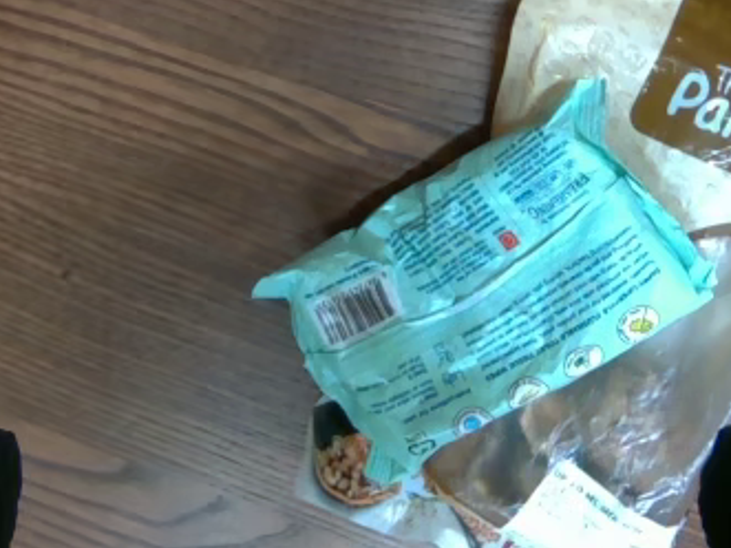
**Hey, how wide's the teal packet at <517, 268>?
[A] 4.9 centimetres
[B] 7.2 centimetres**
[B] 7.2 centimetres

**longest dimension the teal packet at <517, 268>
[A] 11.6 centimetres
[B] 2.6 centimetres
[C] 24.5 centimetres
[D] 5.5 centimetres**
[A] 11.6 centimetres

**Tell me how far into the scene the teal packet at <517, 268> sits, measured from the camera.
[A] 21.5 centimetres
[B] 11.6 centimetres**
[A] 21.5 centimetres

